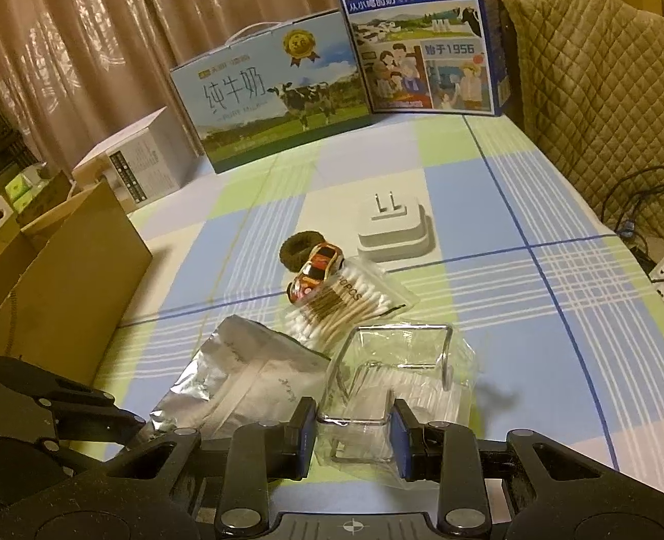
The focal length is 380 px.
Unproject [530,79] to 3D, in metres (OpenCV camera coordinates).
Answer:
(0.332, -0.342, 0.540)

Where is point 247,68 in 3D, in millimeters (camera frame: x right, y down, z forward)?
(-131, -309, 519)

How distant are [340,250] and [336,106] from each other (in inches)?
13.22

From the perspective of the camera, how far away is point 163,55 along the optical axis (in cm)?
124.5

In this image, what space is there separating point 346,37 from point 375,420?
546mm

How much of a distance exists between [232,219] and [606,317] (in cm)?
42.9

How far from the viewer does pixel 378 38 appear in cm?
52.6

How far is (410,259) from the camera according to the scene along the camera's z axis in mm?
330

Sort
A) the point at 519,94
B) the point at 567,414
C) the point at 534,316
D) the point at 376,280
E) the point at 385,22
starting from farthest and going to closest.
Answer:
the point at 519,94
the point at 385,22
the point at 376,280
the point at 534,316
the point at 567,414

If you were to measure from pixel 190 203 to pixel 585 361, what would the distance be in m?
0.56

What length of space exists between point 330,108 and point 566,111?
417 mm

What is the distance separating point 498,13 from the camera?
0.45m

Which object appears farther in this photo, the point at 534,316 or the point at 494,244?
the point at 494,244

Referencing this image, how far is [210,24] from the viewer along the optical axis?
1.24 m

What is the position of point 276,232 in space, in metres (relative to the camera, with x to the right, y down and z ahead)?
(-0.062, -0.043, 0.428)

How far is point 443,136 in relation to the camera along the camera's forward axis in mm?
499

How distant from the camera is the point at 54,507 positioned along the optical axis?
0.04 metres

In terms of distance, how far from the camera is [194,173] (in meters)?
0.68

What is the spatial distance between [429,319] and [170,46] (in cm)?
152.8

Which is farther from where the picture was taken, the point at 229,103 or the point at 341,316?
the point at 229,103

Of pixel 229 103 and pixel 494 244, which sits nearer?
pixel 494 244

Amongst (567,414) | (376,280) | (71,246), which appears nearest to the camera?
(567,414)

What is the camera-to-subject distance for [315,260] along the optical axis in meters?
0.32
